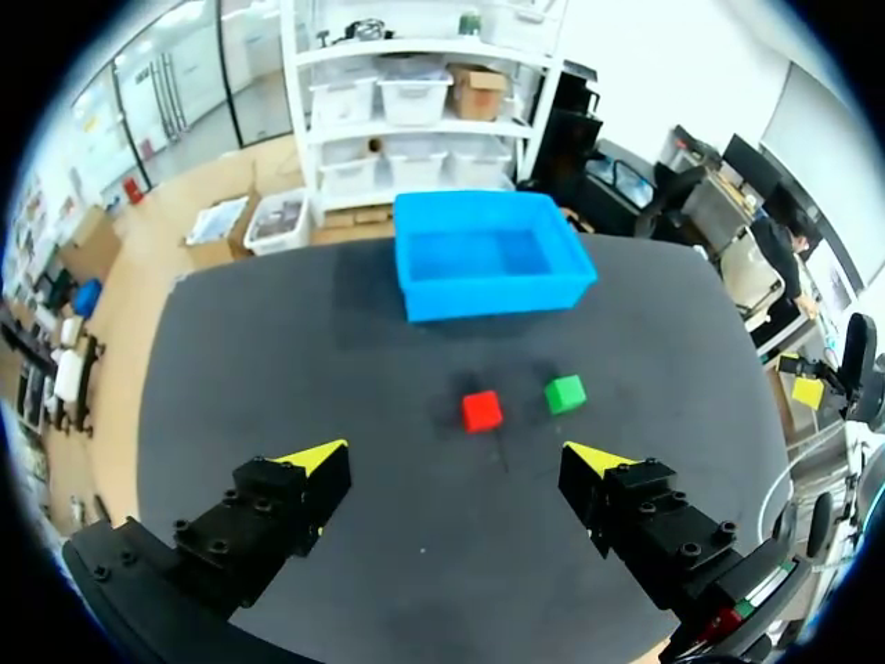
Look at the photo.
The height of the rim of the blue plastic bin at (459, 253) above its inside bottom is 7.0 cm.
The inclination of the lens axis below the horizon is 60°.
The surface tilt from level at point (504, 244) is 2°.
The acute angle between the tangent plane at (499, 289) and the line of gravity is 5°.
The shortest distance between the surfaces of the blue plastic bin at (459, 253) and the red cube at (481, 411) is 9.7 cm.
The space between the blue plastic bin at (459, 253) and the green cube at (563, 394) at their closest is 9.4 cm.
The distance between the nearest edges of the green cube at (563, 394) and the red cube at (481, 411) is 6.4 cm.
